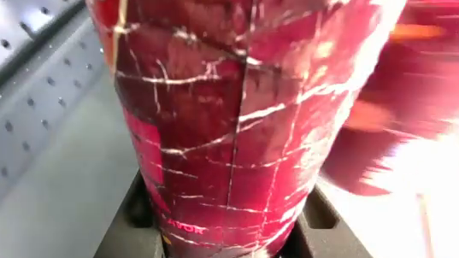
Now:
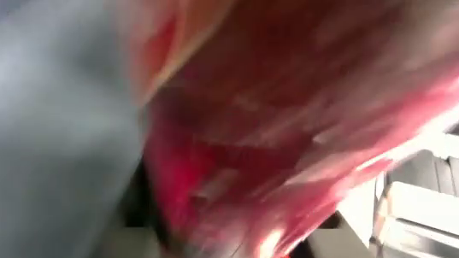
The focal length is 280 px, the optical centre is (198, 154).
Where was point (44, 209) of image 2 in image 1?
out of view
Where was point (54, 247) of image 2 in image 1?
out of view
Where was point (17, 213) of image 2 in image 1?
out of view
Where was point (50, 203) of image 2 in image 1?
out of view
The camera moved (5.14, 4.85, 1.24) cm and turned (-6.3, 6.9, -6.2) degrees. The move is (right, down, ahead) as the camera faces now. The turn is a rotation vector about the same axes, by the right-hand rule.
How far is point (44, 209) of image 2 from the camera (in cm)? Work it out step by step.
Same point in image 1: out of view, so can't triangulate
Estimated depth ≈ 14.6 cm
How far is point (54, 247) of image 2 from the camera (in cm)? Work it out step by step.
Same point in image 1: out of view, so can't triangulate
Estimated depth ≈ 13.7 cm
